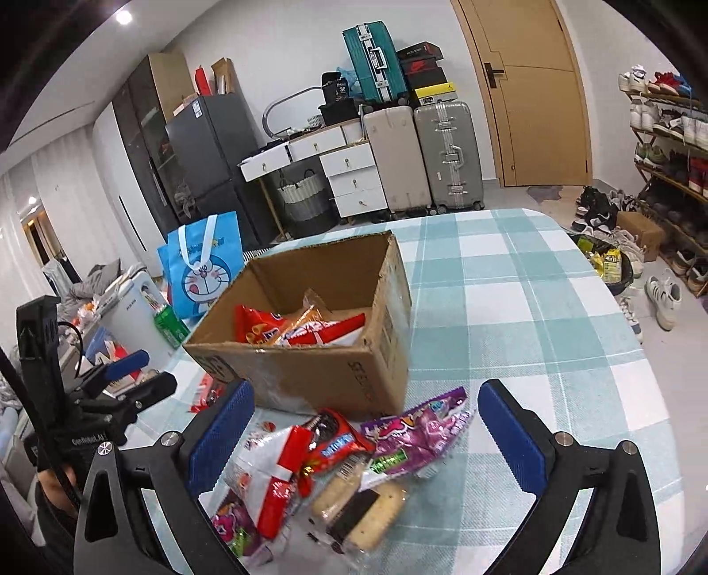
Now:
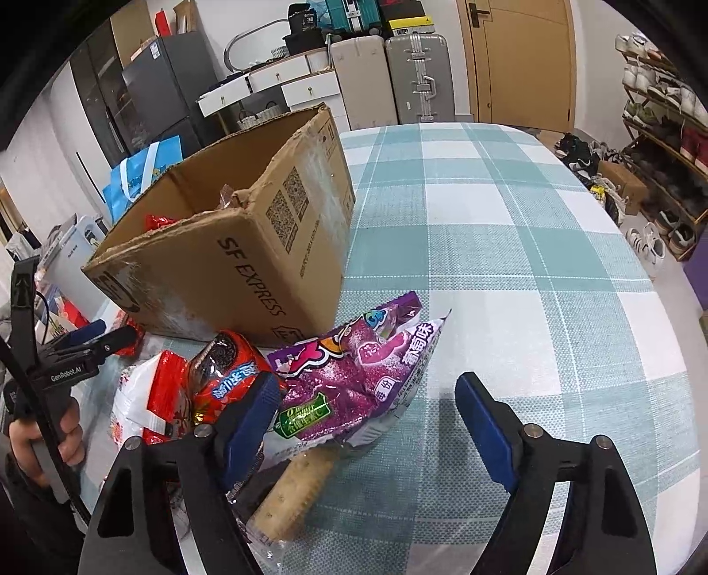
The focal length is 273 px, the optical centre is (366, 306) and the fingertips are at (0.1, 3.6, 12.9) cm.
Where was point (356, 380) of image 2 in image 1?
[423, 442]
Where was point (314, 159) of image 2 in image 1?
[393, 291]
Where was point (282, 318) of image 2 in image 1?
[375, 404]
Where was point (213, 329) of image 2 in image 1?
[312, 406]
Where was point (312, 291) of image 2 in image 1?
[395, 387]
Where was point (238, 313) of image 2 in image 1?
[338, 399]
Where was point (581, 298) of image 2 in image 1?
[580, 376]
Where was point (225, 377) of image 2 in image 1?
[331, 442]
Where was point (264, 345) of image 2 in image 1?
[353, 420]
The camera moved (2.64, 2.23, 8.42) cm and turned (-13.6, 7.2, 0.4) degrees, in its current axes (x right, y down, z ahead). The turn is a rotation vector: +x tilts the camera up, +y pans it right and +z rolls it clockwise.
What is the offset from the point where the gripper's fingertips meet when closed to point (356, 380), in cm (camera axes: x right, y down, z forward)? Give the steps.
Same point in image 1: (423, 442)
Lens distortion: too large to triangulate
Depth by eye ≈ 10.1 cm
Right of the camera = (x - centre x) * depth / focal length = (356 - 366) * 10.1 / 273 = -0.4 cm
Down from the camera = (y - centre y) * depth / focal length = (380 - 306) * 10.1 / 273 = 2.7 cm
From the fingertips = (right, down, depth) - fingertips = (-0.4, 2.7, 10.1) - (0.1, 3.6, 12.9) = (-0.5, -0.9, -2.8) cm
Between the fingers? maybe
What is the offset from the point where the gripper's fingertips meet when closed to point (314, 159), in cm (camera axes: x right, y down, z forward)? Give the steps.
Same point in image 1: (393, 291)
Lens distortion: too large to triangulate
Depth by eye ≈ 15.3 cm
Right of the camera ≈ -3.3 cm
Down from the camera ≈ -9.4 cm
From the fingertips = (right, down, depth) - fingertips = (-3.3, -9.4, 15.3) - (0.1, 3.6, 12.9) = (-3.4, -13.0, 2.4) cm
Between the fingers? no
